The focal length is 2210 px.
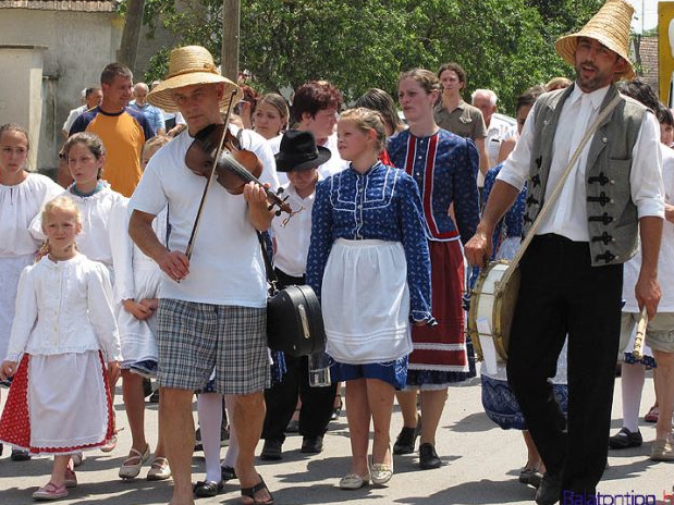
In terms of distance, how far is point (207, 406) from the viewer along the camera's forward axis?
11254mm

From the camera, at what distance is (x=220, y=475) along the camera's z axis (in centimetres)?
1116

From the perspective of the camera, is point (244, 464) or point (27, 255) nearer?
point (244, 464)

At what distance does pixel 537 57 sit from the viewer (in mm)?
50854

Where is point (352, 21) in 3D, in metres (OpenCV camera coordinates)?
(0.25, -3.85, 36.81)

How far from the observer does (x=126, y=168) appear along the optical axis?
15898 millimetres

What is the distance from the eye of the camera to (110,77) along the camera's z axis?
16151 millimetres

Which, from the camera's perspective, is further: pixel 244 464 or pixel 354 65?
pixel 354 65

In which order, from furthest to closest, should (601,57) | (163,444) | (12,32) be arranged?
(12,32) → (163,444) → (601,57)

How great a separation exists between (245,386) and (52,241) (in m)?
1.63

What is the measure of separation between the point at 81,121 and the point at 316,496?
6349mm

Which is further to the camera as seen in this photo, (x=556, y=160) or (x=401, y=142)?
(x=401, y=142)

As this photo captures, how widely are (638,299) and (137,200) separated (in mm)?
2370

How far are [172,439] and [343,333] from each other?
57.6 inches

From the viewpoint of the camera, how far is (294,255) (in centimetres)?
1301

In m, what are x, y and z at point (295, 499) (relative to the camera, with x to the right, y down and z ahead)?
(-0.20, 1.22, 10.95)

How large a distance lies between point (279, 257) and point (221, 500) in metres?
2.56

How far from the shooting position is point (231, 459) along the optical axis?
11601 millimetres

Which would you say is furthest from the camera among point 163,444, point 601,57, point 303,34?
point 303,34

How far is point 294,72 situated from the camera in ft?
123

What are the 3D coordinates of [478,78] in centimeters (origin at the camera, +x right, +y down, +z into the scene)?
(299, -367, 4680)

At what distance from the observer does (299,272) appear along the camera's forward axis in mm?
13037

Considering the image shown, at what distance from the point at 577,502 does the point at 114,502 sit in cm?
252
